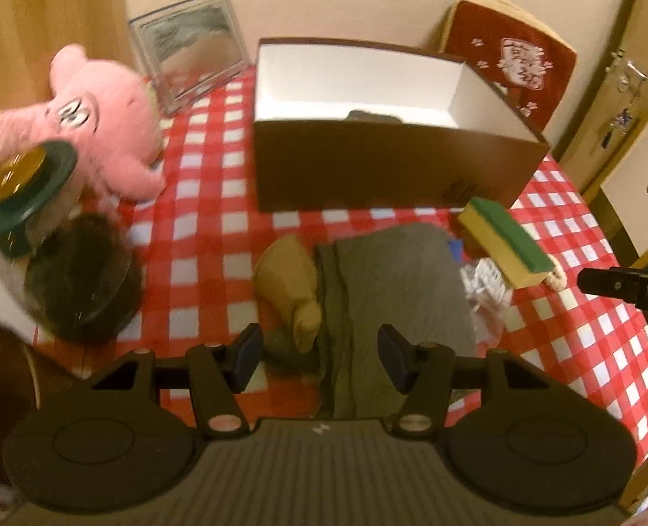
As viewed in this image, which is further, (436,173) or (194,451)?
(436,173)

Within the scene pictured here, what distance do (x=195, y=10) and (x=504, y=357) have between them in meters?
0.600

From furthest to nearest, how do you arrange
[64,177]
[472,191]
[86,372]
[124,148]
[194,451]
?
[472,191] → [124,148] → [86,372] → [64,177] → [194,451]

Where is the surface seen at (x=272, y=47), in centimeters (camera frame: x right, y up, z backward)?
(-7.5, 31.4, -39.3)

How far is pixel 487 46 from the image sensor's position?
0.397 metres

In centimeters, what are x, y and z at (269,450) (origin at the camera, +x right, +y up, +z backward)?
(-1.0, -3.5, -5.3)

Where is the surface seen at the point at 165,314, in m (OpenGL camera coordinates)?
(-0.147, -0.049, -0.273)

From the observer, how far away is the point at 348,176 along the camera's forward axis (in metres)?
0.318

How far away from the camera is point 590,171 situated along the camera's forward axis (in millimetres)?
836

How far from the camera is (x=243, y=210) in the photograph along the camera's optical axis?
348 millimetres

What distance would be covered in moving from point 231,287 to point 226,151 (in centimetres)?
20.4

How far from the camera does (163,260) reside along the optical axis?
30.3 centimetres

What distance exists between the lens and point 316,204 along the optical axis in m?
0.350

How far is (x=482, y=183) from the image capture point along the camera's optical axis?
0.349 m

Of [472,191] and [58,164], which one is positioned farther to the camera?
[472,191]

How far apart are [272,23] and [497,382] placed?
0.685m

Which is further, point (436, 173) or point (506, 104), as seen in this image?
point (506, 104)

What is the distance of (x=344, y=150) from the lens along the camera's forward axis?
0.288 metres

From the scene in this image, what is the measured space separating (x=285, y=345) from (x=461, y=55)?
52.3 cm

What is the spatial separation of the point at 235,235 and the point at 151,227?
99 millimetres

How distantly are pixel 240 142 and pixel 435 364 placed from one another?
408 mm

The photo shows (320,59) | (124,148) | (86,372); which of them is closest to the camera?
(86,372)

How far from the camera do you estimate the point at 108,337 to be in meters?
0.242
